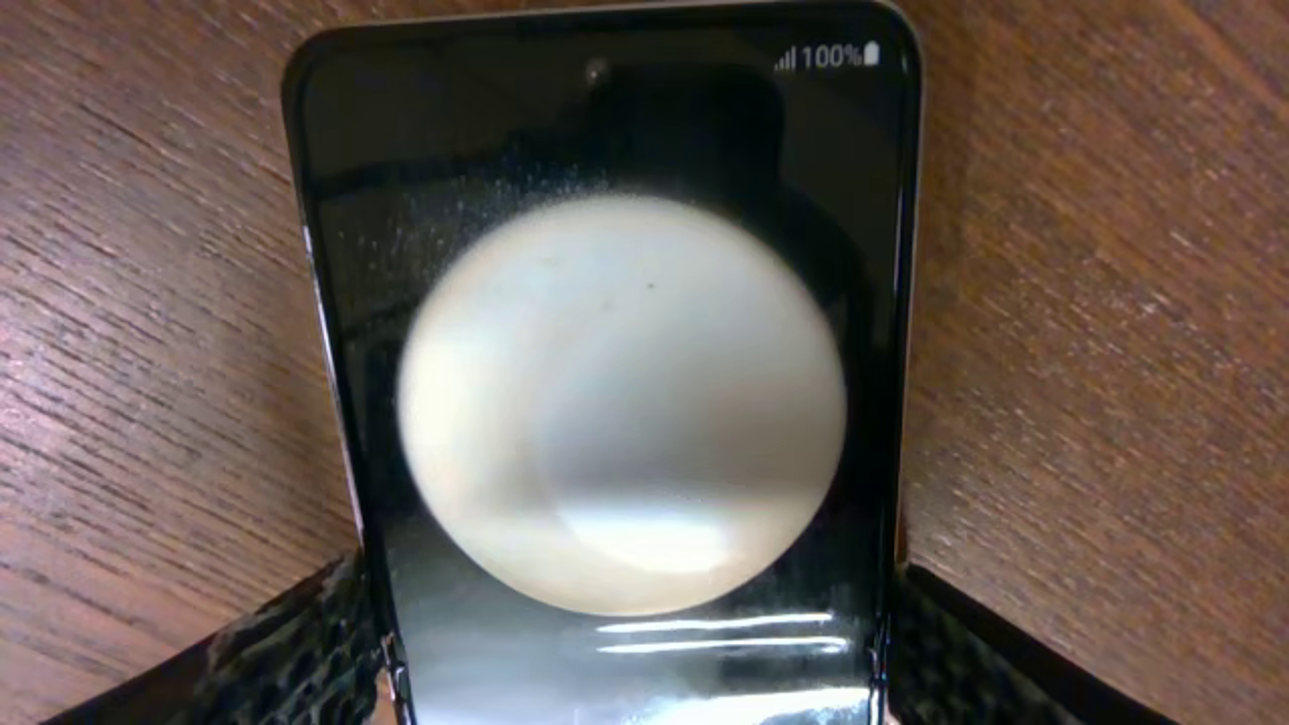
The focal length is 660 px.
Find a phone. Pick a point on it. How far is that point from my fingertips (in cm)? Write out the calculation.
Where the fingertips would meet: at (638, 594), depth ~ 9.5 cm
Phone: at (659, 150), depth ~ 7.5 cm
Ahead = object depth - fingertip depth = 7.5 - 9.5 = -2.0 cm
Right of the fingertips ~ 0.3 cm
Down from the fingertips ~ -5.8 cm
Total distance = sqrt(ahead**2 + right**2 + down**2) = sqrt((-2.0)**2 + 0.3**2 + (-5.8)**2) = 6.1 cm
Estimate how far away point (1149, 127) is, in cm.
8.3
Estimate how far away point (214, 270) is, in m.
0.087
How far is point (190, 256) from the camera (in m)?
0.087
